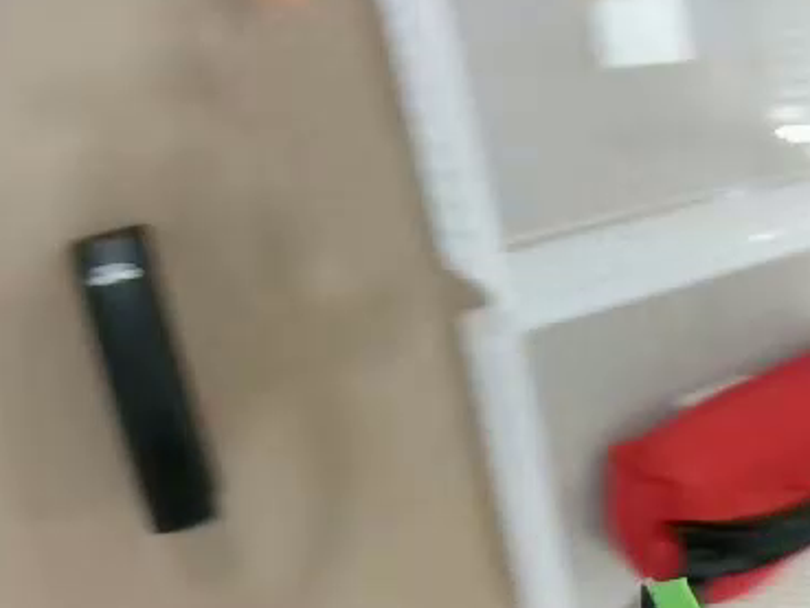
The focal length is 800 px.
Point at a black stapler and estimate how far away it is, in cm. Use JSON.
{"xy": [145, 383], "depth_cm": 27.9}
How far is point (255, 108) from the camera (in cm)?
31.0
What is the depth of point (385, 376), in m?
0.356
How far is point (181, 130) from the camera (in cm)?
30.3
